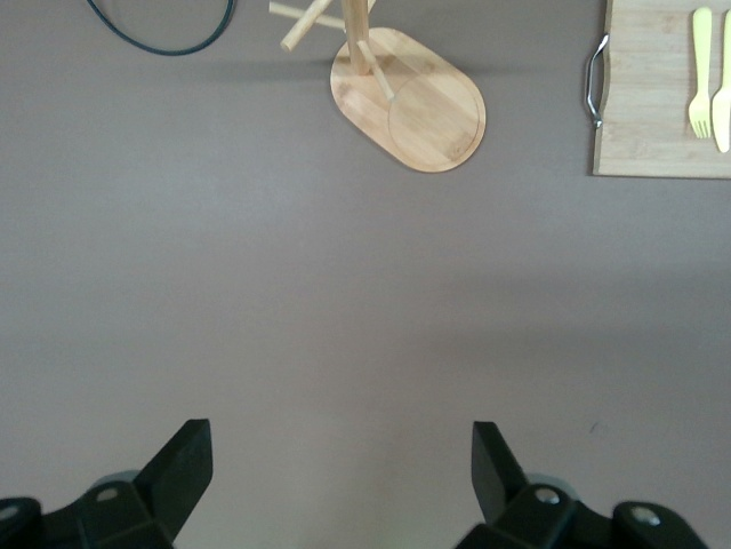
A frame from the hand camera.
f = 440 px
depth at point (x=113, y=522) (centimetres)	9
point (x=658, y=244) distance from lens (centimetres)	61
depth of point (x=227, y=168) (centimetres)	60
